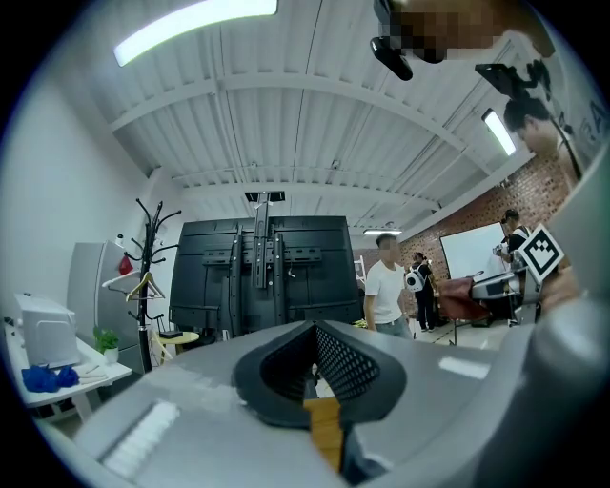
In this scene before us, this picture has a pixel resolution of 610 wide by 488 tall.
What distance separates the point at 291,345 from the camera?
8.0 cm

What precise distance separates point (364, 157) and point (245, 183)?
6.024 ft

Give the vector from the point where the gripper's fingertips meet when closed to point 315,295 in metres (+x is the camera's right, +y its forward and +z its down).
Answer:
(0.038, 0.647, 0.209)

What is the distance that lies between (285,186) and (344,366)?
236.0 centimetres

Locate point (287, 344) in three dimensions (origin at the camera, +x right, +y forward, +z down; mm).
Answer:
(-12, 77, 59)

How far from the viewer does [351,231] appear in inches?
147.61

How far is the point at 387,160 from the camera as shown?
1761 millimetres

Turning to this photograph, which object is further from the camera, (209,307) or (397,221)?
(397,221)

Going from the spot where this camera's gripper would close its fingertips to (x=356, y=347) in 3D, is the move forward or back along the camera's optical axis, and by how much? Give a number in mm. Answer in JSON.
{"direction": "back", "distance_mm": 44}

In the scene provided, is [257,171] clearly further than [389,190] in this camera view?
No

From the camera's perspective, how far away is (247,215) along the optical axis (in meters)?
2.98

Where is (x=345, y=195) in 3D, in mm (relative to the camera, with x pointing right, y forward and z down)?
(662, 2371, -910)

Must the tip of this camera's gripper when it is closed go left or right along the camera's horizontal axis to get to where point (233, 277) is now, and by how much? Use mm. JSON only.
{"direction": "left", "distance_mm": 362}

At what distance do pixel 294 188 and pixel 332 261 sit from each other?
173.5cm

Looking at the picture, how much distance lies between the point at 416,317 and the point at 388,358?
14.903ft

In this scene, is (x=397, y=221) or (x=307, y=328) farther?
(x=397, y=221)

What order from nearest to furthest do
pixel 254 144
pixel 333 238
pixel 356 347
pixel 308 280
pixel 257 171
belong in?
pixel 356 347 → pixel 308 280 → pixel 333 238 → pixel 254 144 → pixel 257 171

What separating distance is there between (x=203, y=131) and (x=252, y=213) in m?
1.84

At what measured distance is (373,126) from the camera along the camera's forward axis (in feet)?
4.24

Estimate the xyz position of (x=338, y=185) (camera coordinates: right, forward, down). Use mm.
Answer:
(532, 2293, -1066)

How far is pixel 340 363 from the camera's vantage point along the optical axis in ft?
0.24

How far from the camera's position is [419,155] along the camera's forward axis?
5.216 ft

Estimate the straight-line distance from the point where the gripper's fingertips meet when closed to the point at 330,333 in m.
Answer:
0.02

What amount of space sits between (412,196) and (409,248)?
5.467 feet

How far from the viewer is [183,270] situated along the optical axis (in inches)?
28.97

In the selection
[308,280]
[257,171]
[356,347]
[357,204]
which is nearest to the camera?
[356,347]

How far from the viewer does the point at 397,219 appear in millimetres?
3375
